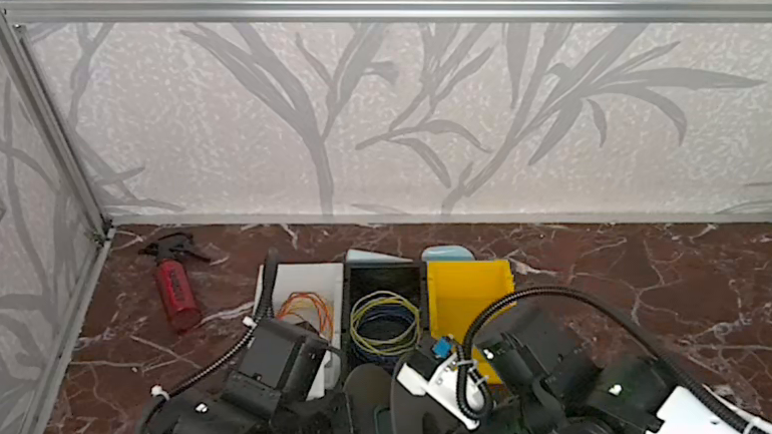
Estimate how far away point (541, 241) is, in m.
1.212
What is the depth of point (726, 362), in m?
1.063
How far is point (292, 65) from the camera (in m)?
1.059
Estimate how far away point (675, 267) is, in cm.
118.4
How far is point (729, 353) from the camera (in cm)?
107.6
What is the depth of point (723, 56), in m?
1.059
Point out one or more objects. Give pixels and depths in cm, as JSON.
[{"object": "yellow and blue cable coil", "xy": [386, 326], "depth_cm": 108.6}]
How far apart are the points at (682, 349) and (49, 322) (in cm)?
95.8
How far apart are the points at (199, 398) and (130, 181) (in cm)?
74.9
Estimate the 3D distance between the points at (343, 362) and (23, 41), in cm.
61.2
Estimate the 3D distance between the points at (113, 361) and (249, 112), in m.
0.419
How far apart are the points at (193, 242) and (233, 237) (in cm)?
6.4
